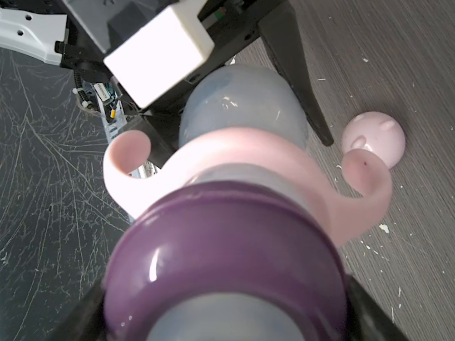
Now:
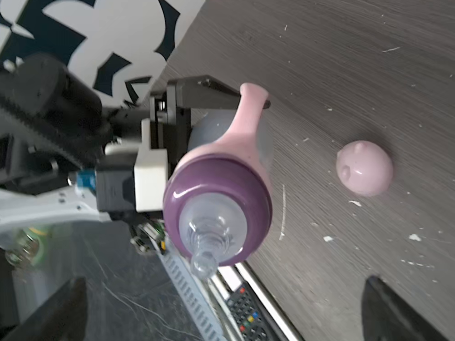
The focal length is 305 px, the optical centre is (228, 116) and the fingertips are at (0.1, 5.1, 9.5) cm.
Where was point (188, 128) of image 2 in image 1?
[249, 33]
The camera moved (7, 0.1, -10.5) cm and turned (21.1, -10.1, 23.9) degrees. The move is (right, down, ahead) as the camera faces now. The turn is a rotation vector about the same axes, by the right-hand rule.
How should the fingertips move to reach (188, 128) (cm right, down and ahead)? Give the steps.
Same point in image 1: (249, 33)
Lens distortion: small
Without the rotation = (249, 33) rotated by (-21.1, 10.1, -23.9) degrees = (289, 131)
Disparity in x = 289 − 188 = 101 px
Pixels from centre = 289 − 228 = 61 px
Depth = (focal length × move right − pixels from centre × move ahead) ÷ disparity = (305 × 7 − 61 × (-10.5)) ÷ 101 = (2135 − (-640.5)) ÷ 101 = 2775.5 ÷ 101 = 27.5 cm
Right of the camera = (x − centre x) × depth ÷ focal length = (188 − 228) × 27.5 ÷ 305 = -3.6 cm
Down from the camera = (y − centre y) × depth ÷ focal length = (128 − 116) × 27.5 ÷ 305 = 1.1 cm
From the fingertips = (right, down, depth) − fingertips = (-3.6, 1.1, 27.5) − (0.1, 5.1, 9.5) = (-3.7, -4.0, 18.0) cm
Between the fingers? no
